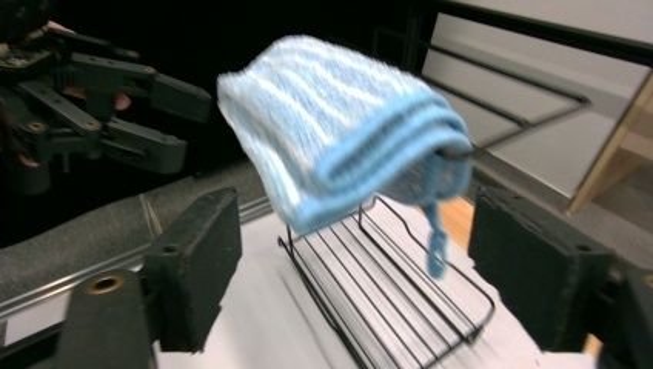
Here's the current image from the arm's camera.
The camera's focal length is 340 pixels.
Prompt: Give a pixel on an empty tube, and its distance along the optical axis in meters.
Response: Empty tube not found.

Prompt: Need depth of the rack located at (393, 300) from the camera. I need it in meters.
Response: 0.38m.

